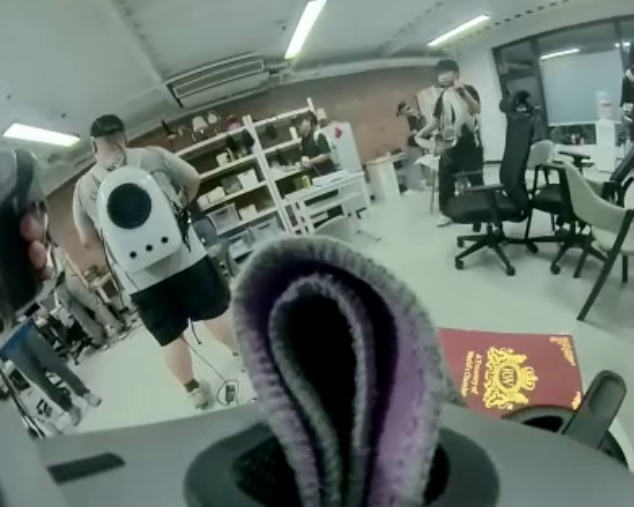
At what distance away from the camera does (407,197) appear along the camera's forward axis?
12.943ft

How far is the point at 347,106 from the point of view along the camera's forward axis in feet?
13.58

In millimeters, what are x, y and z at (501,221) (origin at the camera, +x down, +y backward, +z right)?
(-220, -1290, 1157)

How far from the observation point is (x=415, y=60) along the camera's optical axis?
398.4cm

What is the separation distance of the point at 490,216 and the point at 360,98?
3.87 metres

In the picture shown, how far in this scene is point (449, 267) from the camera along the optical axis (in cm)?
174.7

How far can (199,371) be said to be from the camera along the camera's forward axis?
5.653 ft

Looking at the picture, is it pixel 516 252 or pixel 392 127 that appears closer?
pixel 516 252

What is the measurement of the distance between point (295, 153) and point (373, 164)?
4.815 feet

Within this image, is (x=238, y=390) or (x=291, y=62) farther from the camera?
(x=291, y=62)

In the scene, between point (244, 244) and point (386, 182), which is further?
point (386, 182)

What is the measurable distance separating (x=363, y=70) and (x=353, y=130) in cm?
119.4

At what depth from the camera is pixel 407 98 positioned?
434.6cm

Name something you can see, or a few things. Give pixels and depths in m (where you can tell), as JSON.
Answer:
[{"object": "red book", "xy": [508, 372], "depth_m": 0.259}, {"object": "black handle", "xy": [597, 408]}]

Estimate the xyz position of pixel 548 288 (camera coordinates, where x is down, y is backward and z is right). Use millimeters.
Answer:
(197, -1103, 1413)

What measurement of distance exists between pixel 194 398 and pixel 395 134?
5.10 metres

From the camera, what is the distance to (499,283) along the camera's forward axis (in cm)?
134.4

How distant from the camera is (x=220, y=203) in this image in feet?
12.12
